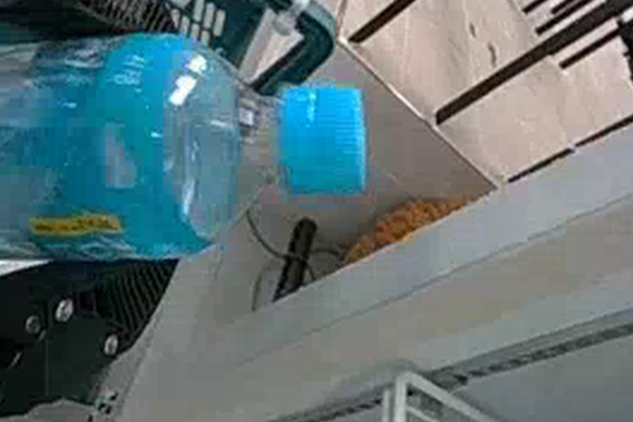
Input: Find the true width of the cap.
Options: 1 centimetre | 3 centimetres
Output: 3 centimetres
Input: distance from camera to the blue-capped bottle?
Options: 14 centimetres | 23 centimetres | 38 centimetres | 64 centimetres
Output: 14 centimetres
